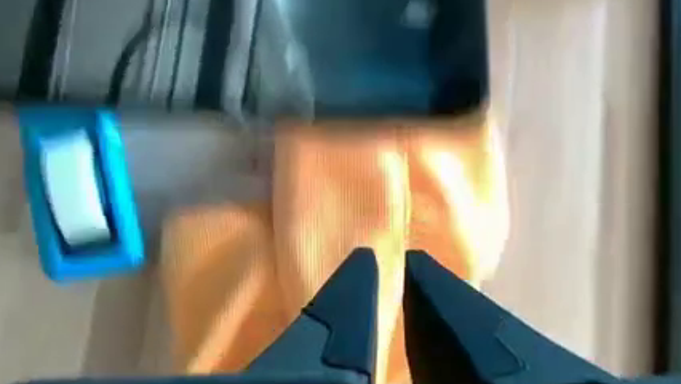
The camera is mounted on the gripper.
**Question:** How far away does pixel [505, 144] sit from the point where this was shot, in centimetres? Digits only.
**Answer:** 39.2

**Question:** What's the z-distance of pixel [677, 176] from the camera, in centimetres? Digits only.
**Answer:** 42.6

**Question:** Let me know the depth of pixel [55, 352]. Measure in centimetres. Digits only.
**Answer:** 29.0

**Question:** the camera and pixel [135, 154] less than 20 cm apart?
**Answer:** no

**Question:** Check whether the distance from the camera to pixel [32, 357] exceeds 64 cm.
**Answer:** no

